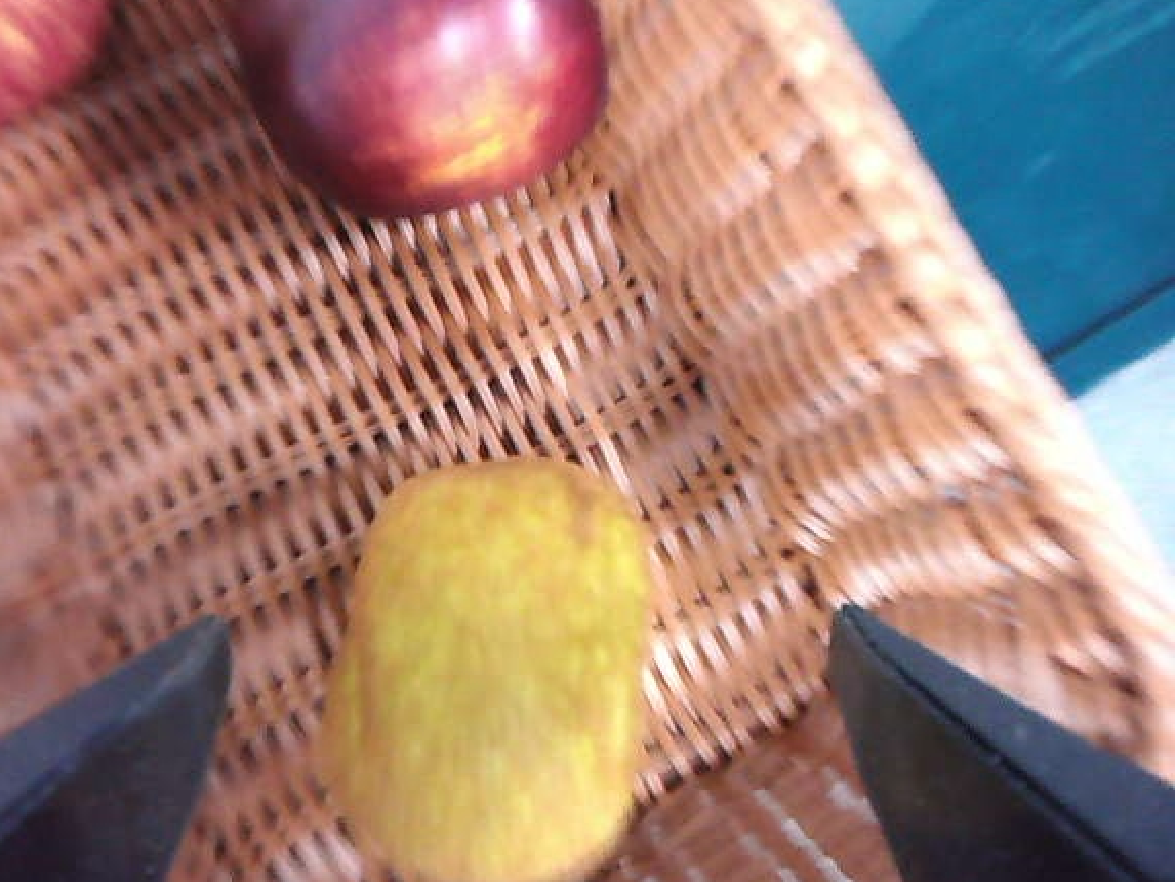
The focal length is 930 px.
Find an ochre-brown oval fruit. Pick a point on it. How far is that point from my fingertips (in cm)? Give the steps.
Where the fingertips would meet: at (542, 637), depth ≈ 12.3 cm
Ochre-brown oval fruit: at (489, 669), depth ≈ 13.9 cm
Forward = object depth − fingertip depth = 13.9 − 12.3 = 1.6 cm
Right of the fingertips ≈ -0.8 cm
Down from the fingertips ≈ 0.9 cm
Straight-line distance = √(forward² + right² + down²) = √(1.6² + (-0.8)² + 0.9²) = 2.0 cm
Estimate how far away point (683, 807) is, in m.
0.186
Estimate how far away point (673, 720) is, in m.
0.190
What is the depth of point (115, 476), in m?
0.191
